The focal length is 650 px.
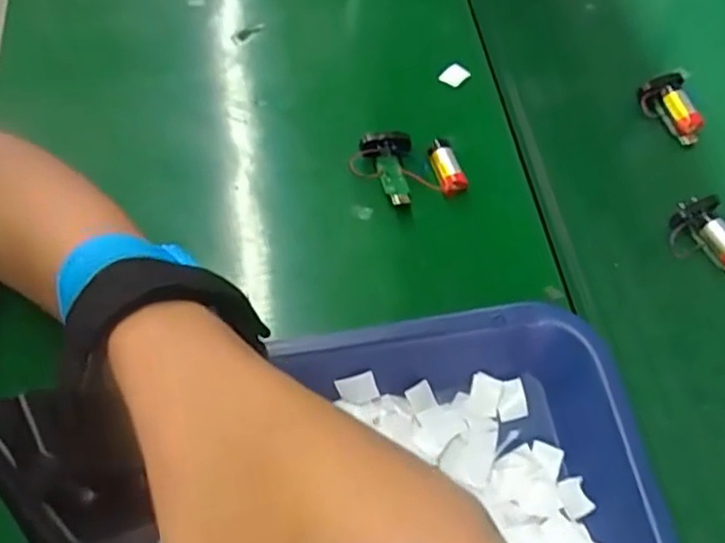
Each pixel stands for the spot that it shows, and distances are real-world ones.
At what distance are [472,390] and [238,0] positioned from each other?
338mm

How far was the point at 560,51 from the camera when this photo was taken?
18.95 inches

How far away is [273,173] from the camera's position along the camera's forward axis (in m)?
0.42

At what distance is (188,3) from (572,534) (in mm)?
437

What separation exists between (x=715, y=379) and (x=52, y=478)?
0.32 m

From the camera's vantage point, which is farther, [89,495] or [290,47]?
[290,47]

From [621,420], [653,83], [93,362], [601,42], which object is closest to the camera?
[93,362]

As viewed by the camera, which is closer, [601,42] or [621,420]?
[621,420]

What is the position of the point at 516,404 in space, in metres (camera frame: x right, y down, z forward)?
(0.083, 0.071, 0.351)

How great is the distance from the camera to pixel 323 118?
1.446 ft

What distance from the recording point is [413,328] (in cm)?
33.7

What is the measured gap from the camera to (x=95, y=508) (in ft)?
0.64

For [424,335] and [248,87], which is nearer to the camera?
[424,335]

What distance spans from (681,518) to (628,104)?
28.5 centimetres

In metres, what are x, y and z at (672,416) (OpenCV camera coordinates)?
(0.164, 0.076, 0.340)

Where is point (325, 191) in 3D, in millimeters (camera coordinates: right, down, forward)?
(-23, -51, 412)

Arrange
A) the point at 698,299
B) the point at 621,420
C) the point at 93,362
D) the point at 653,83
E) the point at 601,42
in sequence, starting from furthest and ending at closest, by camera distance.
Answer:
the point at 601,42, the point at 653,83, the point at 698,299, the point at 621,420, the point at 93,362

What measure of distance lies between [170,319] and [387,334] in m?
0.16

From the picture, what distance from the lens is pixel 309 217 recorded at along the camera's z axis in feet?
1.33

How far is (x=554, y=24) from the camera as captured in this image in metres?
0.49

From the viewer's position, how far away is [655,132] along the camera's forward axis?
0.44 meters

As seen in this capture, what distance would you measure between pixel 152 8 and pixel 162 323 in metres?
0.38

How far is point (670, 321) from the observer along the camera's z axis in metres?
0.37
